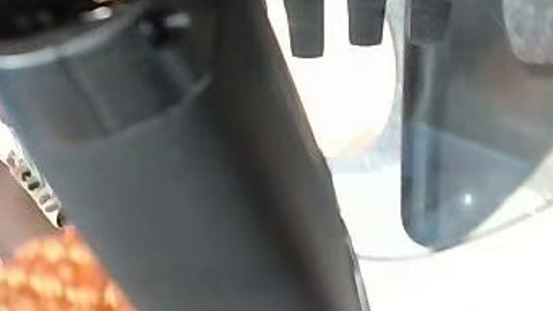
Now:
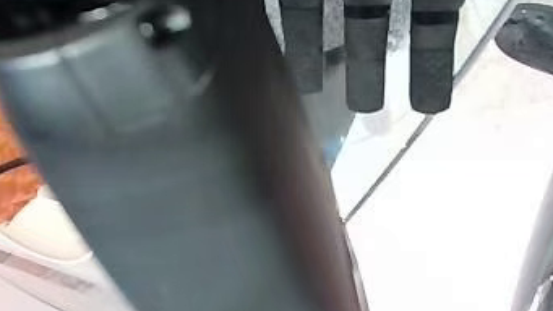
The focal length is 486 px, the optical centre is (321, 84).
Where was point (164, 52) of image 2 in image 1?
on the gripper
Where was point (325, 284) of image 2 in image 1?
on the gripper
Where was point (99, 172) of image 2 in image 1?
on the gripper
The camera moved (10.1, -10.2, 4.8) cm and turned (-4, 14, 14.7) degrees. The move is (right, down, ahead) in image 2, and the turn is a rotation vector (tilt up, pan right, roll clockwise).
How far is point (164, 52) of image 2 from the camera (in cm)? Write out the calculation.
Same point in image 1: it moves with the camera, so can't triangulate
Estimated depth ~ 4.8 cm
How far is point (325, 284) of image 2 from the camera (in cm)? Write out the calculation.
Same point in image 1: it moves with the camera, so can't triangulate
Estimated depth ~ 7.3 cm
